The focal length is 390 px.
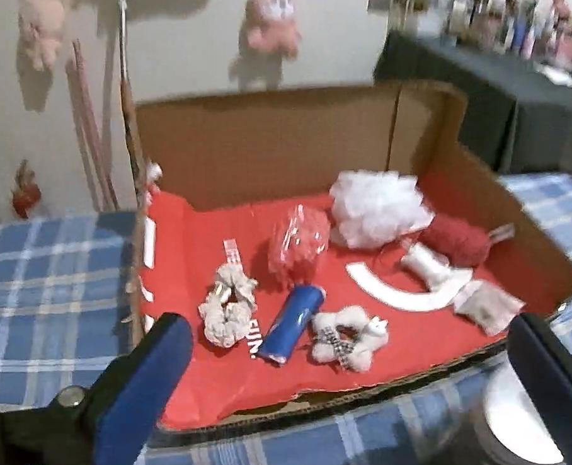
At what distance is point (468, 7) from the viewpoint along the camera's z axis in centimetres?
101.7

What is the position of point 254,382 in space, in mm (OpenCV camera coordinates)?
(-27, 115, 282)

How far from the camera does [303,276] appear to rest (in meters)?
0.338

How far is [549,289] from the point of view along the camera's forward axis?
305mm

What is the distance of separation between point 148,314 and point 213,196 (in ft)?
0.587

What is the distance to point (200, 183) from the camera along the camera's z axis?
41.6cm

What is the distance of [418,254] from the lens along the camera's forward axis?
357 mm

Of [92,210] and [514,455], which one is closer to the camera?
[514,455]

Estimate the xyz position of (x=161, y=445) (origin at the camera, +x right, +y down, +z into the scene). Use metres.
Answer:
(-0.095, 0.153, 0.239)

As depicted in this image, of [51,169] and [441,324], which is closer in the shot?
[441,324]

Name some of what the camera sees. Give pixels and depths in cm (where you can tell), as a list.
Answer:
- silver tin [506,436]: 12.8 cm
- white mesh pouf [380,206]
- red mesh pouf [298,241]
- blue plaid table [2,292]
- blue roll [295,323]: 30.8 cm
- red yarn ball [458,241]: 36.8 cm

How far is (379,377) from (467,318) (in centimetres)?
10.9

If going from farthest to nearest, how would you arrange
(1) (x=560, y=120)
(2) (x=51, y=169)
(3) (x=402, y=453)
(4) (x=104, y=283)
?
(2) (x=51, y=169), (1) (x=560, y=120), (4) (x=104, y=283), (3) (x=402, y=453)

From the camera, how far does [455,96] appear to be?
1.310ft

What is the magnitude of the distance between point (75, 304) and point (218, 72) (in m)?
1.066

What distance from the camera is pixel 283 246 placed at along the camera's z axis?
0.331m

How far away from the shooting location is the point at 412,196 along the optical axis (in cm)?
36.8

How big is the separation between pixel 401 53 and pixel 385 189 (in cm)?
101.9
